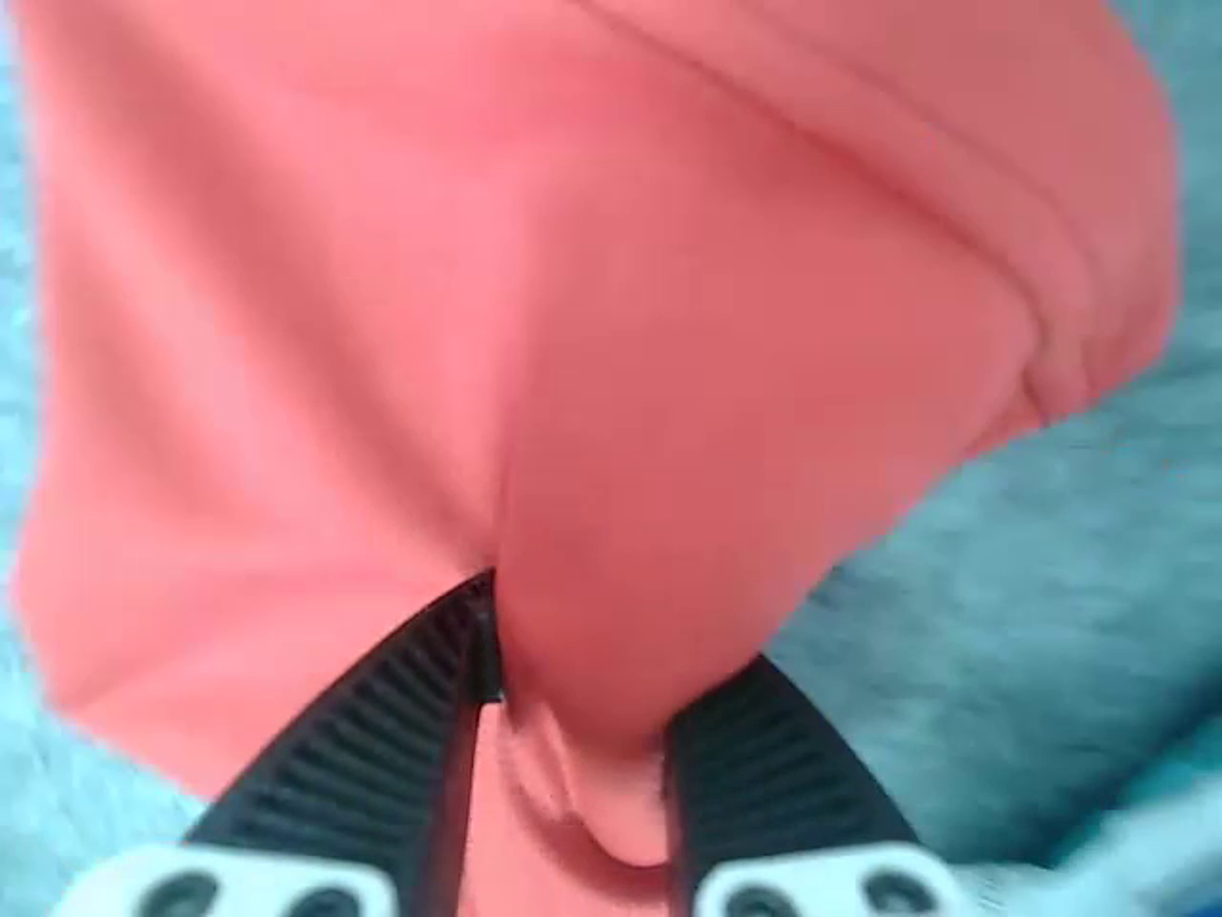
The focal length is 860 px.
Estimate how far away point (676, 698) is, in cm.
10.9
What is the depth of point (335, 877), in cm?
7.2
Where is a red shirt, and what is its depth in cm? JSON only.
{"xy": [575, 287], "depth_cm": 11.9}
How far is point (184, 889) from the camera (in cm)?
7.2
